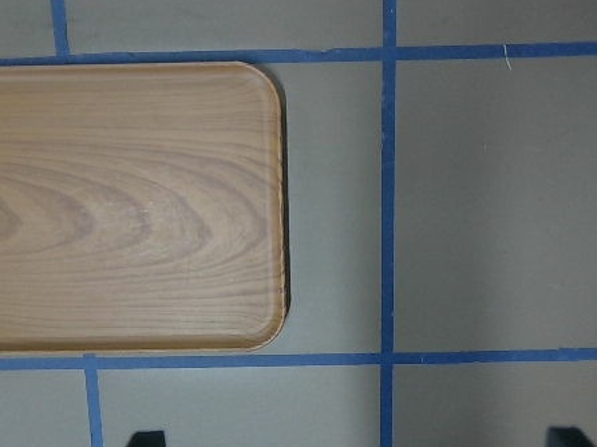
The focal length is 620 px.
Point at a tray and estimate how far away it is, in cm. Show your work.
Location: (72, 206)
Opposite edges: (76, 66), (82, 349)
Size in pixels = √((82 − 76)² + (349 − 66)²) = 283 px
Physical size ≈ 22.5 cm
Depth = focal length × physical size / size in pixels = 620 × 22.5 / 283 = 49.3 cm
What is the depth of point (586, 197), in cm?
47.8
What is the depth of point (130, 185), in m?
0.48
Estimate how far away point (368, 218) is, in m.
0.48
